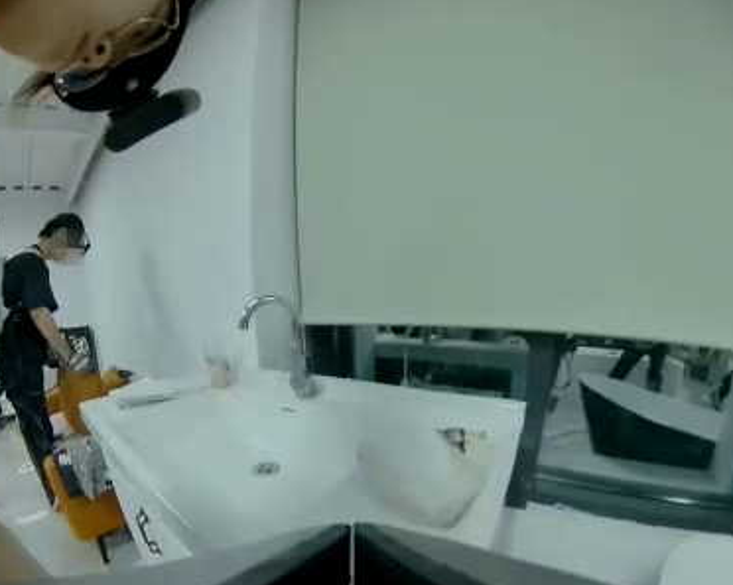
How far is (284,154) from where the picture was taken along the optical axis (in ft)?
3.414

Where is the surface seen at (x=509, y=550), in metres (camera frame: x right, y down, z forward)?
(0.365, 0.603, 0.508)

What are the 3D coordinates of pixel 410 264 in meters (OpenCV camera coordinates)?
(0.119, -0.076, 0.817)

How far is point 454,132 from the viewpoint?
760 mm

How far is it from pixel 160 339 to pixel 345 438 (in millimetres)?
1282

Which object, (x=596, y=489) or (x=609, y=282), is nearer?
(x=609, y=282)

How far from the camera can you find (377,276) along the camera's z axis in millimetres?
873

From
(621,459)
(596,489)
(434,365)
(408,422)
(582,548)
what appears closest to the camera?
(408,422)

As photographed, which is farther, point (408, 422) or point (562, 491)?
point (562, 491)

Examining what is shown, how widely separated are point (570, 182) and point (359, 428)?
28.00 inches

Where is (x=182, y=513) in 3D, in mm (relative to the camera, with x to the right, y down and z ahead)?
(-205, 229, 231)

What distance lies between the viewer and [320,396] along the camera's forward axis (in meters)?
0.682

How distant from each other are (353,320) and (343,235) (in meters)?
0.263

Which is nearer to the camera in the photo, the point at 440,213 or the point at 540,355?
the point at 540,355

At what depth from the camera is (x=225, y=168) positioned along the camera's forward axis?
994 millimetres

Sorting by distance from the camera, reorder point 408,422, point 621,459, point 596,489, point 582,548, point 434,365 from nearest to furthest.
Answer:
point 408,422, point 582,548, point 596,489, point 621,459, point 434,365

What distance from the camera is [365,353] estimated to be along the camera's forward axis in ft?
4.477

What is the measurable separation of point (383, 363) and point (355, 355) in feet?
0.832

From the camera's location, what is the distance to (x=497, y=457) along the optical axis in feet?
1.177

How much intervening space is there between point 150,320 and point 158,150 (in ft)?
2.906

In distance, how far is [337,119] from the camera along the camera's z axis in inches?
37.81

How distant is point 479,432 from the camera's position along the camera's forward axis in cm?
46.0

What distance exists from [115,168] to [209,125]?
4.839 feet
